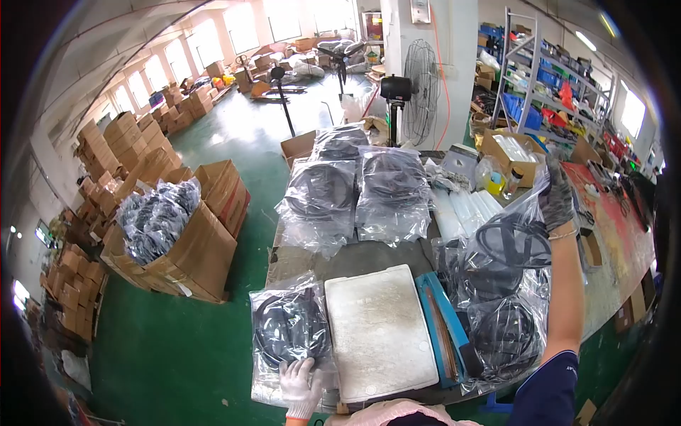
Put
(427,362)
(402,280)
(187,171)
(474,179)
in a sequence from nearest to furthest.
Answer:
(427,362), (402,280), (474,179), (187,171)

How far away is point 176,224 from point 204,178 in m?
1.05

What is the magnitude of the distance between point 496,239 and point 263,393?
0.81 meters

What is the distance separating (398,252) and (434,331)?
0.33 m

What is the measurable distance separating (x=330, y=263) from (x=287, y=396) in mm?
510

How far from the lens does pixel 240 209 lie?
1.89 meters

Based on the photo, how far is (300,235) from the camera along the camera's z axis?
825 millimetres

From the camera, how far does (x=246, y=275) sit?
168.3cm

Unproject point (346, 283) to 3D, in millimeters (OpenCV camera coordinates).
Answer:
(21, 197, 696)

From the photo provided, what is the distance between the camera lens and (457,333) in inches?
16.52

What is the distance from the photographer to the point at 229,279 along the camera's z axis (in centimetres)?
165.1

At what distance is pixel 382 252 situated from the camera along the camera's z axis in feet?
2.59

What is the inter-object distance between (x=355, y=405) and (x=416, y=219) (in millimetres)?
643

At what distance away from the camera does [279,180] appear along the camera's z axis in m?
2.32

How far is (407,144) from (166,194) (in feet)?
5.16

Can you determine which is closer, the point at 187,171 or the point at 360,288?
the point at 360,288

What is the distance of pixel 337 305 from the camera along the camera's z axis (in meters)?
0.64

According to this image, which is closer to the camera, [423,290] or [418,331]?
[418,331]

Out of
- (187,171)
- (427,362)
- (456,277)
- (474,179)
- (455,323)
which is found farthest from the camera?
(187,171)

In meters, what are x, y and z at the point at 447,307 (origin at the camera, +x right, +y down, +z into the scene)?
(0.288, 0.227, 0.501)

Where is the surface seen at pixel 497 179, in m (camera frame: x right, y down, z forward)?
(0.807, -0.222, 0.884)

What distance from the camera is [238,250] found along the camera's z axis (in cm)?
181.7

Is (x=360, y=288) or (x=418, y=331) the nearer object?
(x=418, y=331)
